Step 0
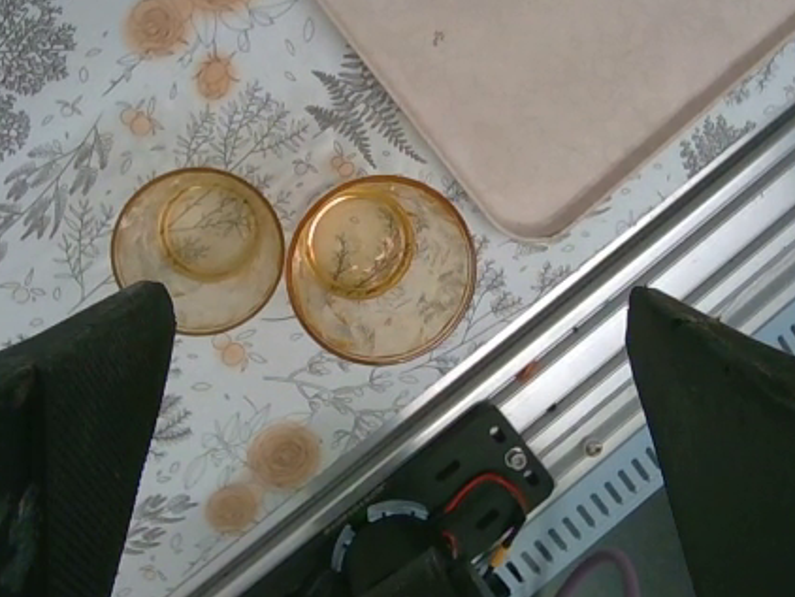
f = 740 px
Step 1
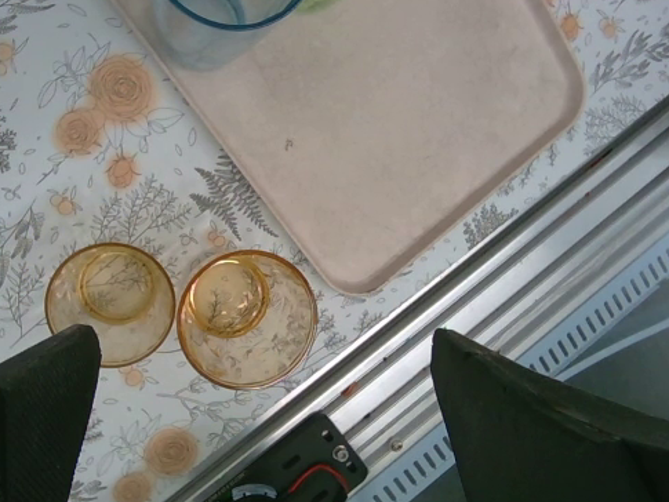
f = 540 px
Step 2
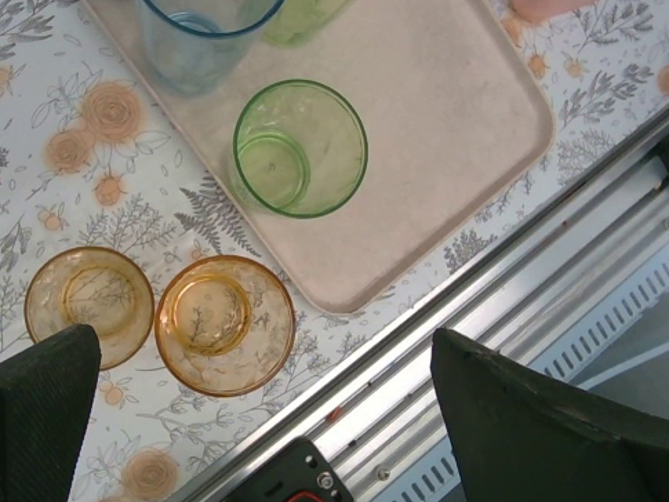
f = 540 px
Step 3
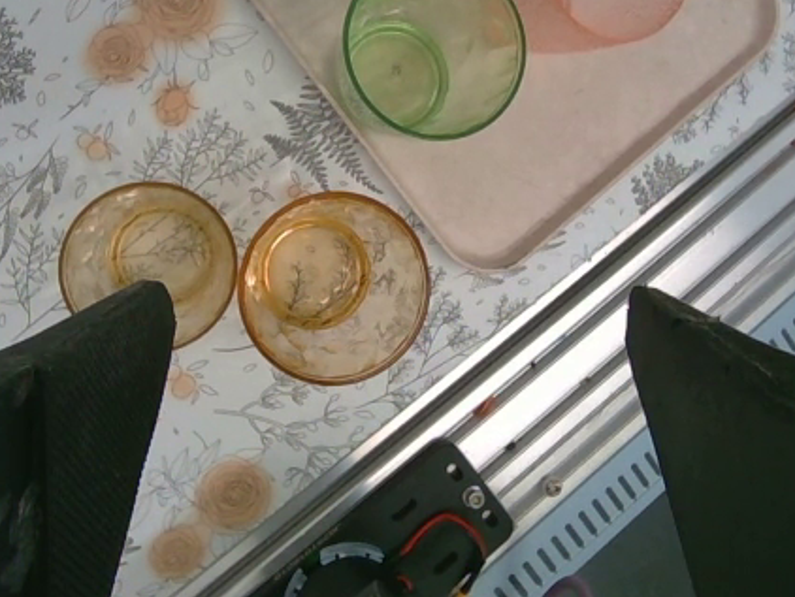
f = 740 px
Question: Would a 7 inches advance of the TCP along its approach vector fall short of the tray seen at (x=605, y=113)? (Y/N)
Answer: Y.

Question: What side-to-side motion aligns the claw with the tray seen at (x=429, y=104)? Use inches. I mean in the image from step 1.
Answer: The lateral shift required before the jaws line up with the tray seen at (x=429, y=104) is 5.0 inches to the right.

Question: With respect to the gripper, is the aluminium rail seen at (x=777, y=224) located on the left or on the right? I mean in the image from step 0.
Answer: To line up with the aluminium rail seen at (x=777, y=224), the gripper must shift right.

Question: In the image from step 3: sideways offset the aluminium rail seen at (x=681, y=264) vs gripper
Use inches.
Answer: The left-right offset of the aluminium rail seen at (x=681, y=264) with respect to the end effector is 7.0 inches to the right.

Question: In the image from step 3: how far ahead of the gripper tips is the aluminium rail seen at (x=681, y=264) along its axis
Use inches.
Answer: The remaining forward travel before the fingers are even with the aluminium rail seen at (x=681, y=264) is 7.4 inches.

